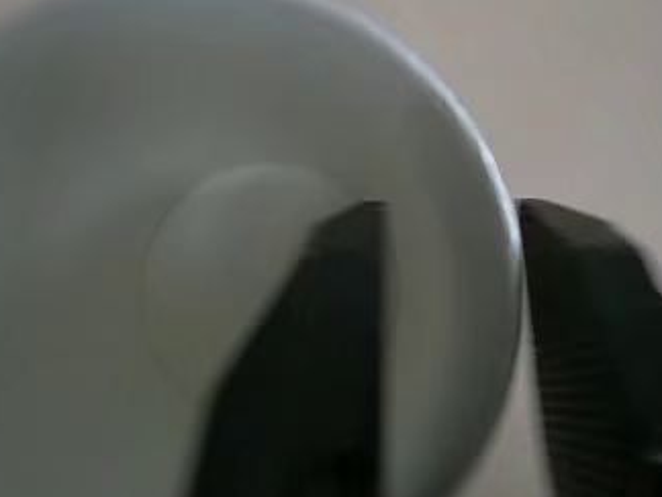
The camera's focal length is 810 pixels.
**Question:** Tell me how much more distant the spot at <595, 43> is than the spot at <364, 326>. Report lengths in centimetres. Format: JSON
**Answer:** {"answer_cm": 11.1}

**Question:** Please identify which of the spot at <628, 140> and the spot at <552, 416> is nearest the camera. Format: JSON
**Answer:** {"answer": "spot at <552, 416>"}

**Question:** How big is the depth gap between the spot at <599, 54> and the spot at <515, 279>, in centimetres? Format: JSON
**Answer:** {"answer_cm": 9.5}

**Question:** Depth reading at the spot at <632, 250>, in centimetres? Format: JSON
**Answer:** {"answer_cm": 7.8}

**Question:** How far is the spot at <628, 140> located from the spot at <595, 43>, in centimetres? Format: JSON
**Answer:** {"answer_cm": 2.4}

